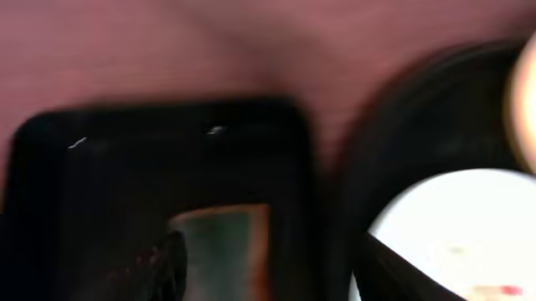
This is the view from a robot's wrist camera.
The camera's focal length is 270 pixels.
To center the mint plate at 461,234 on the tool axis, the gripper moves 13.5 cm right and 6.5 cm down.
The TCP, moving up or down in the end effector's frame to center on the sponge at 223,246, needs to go 6.8 cm down.
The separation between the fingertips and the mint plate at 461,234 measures 16.7 cm.
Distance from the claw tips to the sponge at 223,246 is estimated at 10.1 cm.
